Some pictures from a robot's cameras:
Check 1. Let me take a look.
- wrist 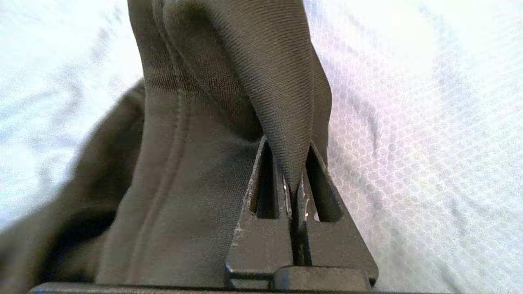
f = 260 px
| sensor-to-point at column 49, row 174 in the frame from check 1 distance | 22 cm |
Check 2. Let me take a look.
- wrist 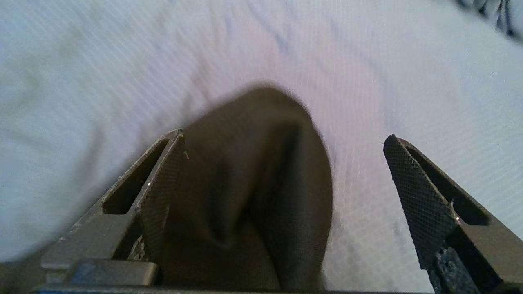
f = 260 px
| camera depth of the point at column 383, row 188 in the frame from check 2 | 26 cm |
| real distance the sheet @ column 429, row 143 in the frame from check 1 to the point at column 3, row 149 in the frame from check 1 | 37 cm |
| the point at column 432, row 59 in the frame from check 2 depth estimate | 35 cm |
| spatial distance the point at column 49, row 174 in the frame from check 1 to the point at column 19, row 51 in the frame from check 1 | 14 cm |
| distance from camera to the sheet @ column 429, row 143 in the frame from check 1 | 23 cm |
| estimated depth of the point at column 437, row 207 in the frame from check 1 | 21 cm |
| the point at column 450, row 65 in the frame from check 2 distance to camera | 35 cm |
